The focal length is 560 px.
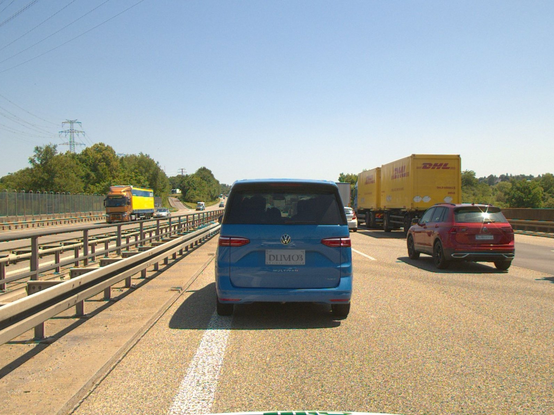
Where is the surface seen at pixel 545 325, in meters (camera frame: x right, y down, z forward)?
(3.52, 1.48, 7.34)

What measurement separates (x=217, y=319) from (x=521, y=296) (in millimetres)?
5572

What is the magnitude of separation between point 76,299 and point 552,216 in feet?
105

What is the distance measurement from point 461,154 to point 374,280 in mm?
18537

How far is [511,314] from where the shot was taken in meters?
8.15

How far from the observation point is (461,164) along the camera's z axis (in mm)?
28344

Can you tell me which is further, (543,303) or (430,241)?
(430,241)

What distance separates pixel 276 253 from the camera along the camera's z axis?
23.7ft

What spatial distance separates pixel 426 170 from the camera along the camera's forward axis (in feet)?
93.1

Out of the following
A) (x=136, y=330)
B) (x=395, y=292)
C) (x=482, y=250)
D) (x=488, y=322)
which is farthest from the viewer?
(x=482, y=250)

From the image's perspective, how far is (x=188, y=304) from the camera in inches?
345

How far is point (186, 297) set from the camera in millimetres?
9508

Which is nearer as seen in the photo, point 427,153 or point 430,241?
point 430,241

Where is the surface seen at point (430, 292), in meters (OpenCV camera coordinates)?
(2.79, 1.47, 10.14)

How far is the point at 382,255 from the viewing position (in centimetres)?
1783

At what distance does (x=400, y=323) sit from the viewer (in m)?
7.48

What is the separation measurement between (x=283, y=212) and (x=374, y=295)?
9.80 ft

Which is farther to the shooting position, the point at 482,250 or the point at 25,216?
the point at 25,216

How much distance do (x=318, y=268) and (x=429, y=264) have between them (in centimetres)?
893

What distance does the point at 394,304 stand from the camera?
8.80 metres

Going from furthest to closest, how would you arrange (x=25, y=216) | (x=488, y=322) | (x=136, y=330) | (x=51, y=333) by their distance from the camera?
1. (x=25, y=216)
2. (x=488, y=322)
3. (x=136, y=330)
4. (x=51, y=333)

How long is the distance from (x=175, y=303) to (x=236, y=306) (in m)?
1.59

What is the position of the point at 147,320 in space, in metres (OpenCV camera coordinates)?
(-1.67, 1.38, 7.21)
